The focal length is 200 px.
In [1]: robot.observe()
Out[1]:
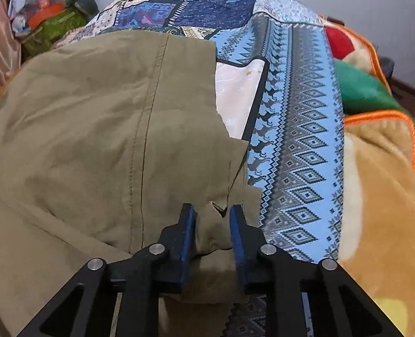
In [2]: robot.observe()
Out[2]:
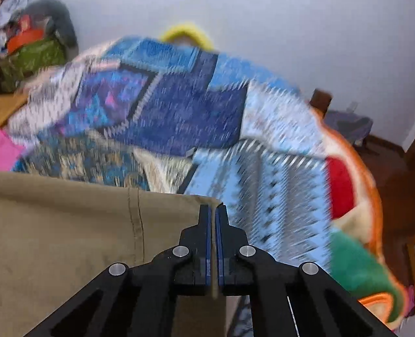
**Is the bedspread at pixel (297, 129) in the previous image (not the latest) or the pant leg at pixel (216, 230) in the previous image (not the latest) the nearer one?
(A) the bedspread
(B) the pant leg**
B

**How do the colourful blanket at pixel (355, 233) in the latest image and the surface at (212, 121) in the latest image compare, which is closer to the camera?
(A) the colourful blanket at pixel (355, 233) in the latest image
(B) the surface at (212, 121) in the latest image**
A

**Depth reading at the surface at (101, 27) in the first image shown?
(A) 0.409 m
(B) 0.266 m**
A

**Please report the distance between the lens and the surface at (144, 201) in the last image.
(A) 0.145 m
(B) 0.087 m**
A

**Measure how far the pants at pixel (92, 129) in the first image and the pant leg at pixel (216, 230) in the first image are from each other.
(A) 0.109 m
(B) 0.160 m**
A

